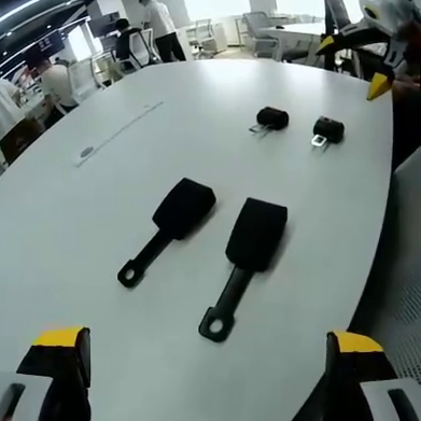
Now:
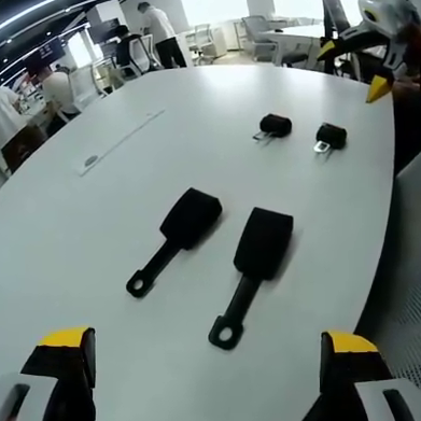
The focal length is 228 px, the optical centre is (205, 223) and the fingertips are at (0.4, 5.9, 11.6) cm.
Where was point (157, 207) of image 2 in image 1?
[151, 197]
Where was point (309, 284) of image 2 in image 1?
[303, 277]
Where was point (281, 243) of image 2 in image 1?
[275, 234]
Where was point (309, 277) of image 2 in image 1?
[303, 269]
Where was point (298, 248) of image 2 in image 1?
[292, 239]
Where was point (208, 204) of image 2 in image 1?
[201, 194]
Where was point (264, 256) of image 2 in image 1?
[257, 247]
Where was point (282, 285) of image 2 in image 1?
[275, 277]
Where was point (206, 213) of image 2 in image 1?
[199, 203]
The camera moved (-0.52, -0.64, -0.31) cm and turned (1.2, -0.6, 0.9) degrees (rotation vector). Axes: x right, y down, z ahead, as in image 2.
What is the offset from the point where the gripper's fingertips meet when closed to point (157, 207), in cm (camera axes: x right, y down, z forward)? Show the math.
Match in image 1: (151, 197)
Lens distortion: small
With the camera's turn undone = (151, 197) rotated by (-1.2, 0.6, -0.9) degrees = (153, 203)
Parallax in x = 153 - 157 = -4 px, too small to triangulate
Estimated depth ≈ 34.2 cm
Right of the camera = (x - centre x) · depth / focal length = (157 - 205) · 34.2 / 228 = -7.2 cm
Down from the camera = (y - centre y) · depth / focal length = (207 - 223) · 34.2 / 228 = -2.4 cm
From the fingertips = (right, down, depth) - fingertips = (-7.2, -2.4, 34.2) - (0.4, 5.9, 11.6) = (-7.6, -8.3, 22.6) cm
Between the fingers? no
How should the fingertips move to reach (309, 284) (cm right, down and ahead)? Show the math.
Match in image 1: (303, 277)
Lens distortion: too large to triangulate
Estimated depth ≈ 22.0 cm
Right of the camera ≈ 11.2 cm
Down from the camera ≈ 6.6 cm
From the fingertips = (right, down, depth) - fingertips = (11.2, 6.6, 22.0) - (0.4, 5.9, 11.6) = (10.8, 0.7, 10.4) cm
Between the fingers? no
